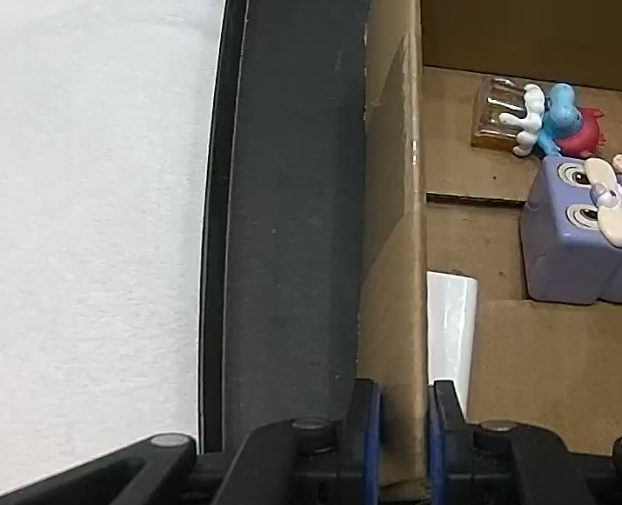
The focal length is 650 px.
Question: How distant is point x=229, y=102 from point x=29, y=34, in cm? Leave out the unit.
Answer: 13.1

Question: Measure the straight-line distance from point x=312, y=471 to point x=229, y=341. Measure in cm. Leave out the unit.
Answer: 15.0

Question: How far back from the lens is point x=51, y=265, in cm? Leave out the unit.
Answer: 25.3

